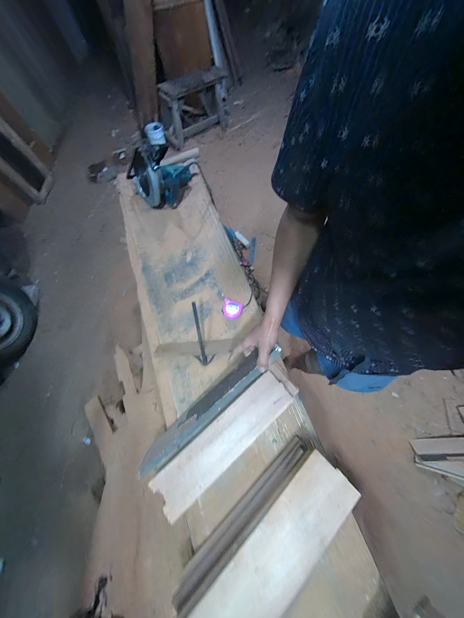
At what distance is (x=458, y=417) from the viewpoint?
1137mm

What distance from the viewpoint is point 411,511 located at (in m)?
1.08

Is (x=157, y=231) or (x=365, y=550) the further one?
(x=157, y=231)

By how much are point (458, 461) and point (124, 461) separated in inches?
59.75

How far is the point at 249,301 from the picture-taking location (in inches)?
29.92

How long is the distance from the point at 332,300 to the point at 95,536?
3.244ft

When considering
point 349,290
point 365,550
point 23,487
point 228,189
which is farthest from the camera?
point 228,189

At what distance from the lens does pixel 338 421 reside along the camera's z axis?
111.0cm

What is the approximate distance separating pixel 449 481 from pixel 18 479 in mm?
2281

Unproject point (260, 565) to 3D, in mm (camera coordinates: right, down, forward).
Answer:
(57, 510, 414)

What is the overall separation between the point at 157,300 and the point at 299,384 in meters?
0.96

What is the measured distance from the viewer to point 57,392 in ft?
4.56

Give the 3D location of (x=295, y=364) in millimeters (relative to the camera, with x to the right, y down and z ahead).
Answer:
(347, 302, 1133)

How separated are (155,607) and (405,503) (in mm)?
1260

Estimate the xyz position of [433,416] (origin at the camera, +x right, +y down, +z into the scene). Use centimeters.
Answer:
(114.9, 61.6, 118.9)

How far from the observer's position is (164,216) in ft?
3.05

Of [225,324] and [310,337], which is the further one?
[225,324]

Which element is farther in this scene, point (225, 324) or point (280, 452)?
point (225, 324)

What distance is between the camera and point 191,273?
0.83 metres

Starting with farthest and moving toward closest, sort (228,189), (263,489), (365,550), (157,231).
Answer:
(228,189)
(157,231)
(365,550)
(263,489)

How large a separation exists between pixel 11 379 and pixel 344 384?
190.1 centimetres

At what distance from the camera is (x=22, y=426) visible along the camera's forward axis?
124.8 cm

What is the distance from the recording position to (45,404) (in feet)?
4.42
